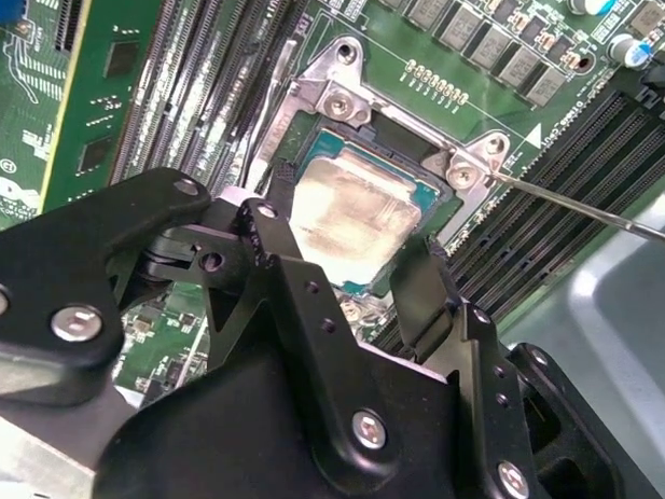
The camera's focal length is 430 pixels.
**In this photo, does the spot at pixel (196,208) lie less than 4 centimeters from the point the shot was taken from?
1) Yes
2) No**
2

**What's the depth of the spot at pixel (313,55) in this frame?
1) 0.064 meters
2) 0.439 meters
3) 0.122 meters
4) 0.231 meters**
3

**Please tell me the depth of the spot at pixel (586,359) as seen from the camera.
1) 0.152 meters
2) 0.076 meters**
1

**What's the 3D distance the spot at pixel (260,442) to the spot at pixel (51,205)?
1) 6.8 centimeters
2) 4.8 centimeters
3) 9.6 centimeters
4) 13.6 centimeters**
3

